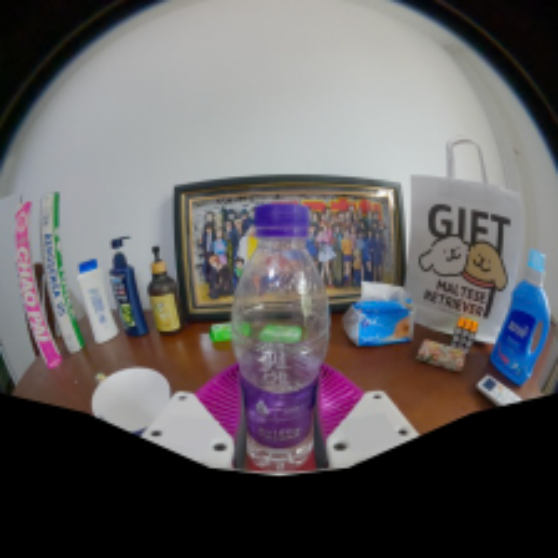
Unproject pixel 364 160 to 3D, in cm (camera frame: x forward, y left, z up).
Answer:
(54.3, -25.1, 34.7)

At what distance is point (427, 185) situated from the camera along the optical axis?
364 millimetres

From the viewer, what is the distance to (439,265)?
0.38 metres

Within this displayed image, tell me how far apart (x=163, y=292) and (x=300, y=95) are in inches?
25.72

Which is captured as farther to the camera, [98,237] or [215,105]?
[98,237]

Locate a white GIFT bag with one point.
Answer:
(467, 250)

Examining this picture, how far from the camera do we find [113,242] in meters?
0.38

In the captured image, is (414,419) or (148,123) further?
(148,123)

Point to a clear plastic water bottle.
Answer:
(277,312)

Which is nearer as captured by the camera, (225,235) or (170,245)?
(225,235)

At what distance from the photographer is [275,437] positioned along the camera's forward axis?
10.8 cm

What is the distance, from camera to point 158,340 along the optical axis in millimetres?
427

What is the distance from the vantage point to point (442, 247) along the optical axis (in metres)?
0.37

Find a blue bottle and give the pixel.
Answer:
(524, 325)

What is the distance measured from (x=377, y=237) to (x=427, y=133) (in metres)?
0.52

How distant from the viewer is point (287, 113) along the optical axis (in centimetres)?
48.6

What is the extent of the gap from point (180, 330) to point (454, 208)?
677 millimetres

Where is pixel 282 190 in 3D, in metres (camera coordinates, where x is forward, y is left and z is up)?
(0.502, -0.006, 0.213)

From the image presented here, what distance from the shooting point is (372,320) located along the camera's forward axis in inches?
15.21

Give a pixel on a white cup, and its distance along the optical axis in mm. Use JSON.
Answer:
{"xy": [130, 394], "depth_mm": 161}

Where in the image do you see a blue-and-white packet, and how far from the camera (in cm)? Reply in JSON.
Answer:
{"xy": [379, 312], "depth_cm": 38.7}

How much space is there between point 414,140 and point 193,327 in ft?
2.99

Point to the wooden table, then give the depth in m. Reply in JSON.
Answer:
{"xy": [175, 362], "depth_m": 0.357}
